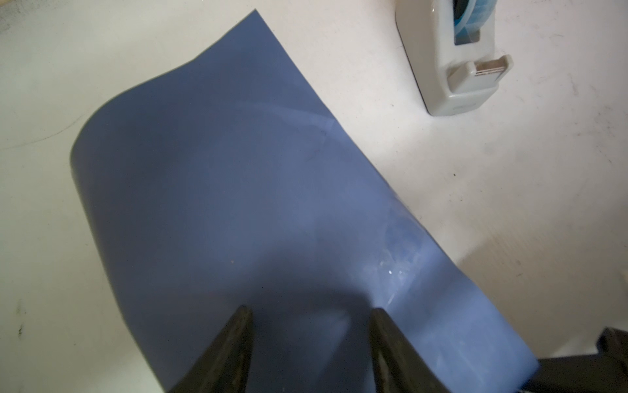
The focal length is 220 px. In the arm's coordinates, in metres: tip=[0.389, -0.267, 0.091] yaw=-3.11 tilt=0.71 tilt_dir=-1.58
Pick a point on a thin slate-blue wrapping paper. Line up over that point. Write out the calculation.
Thin slate-blue wrapping paper: at (238, 203)
Spot straight below the gripper: (307, 292)
Offset right in the picture ≈ -0.032 m
Offset up in the picture ≈ 0.048 m
Picture right, in the arm's axes = (cos(yaw), sin(yaw)) = (cos(-3.11), sin(-3.11)) = (-1.000, -0.032)
Picture up, in the arm's axes = (-sin(yaw), cos(yaw)) = (0.032, -1.000)
Move = offset right × picture right + offset up × picture up = -0.032 × (-1.000, -0.032) + 0.048 × (0.032, -1.000) = (0.034, -0.047) m
New position = tip + move = (0.389, -0.267) + (0.034, -0.047) = (0.423, -0.314) m
Length of the move = √(0.034² + (-0.047)²) = 0.058 m
Lined up already (within 0.02 m)? 0.058 ≥ 0.02, so no
